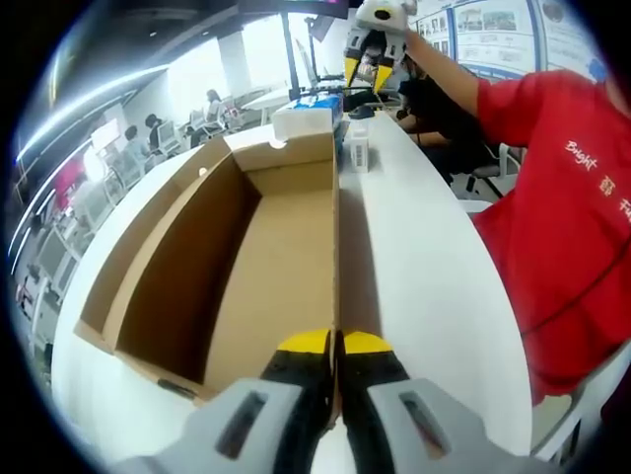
Would you say the small white carton located at (361, 155) or the brown cardboard shoe box located at (276, 267) is farther from the camera?
A: the small white carton
B: the brown cardboard shoe box

A

Point (446, 298): more than 10 centimeters from the lens or not?
A: Yes
B: No

A

I need to know which of the blue soft tissue pack located at (320, 101) and point (161, 295) is farther from the camera.
A: the blue soft tissue pack located at (320, 101)
B: point (161, 295)

A

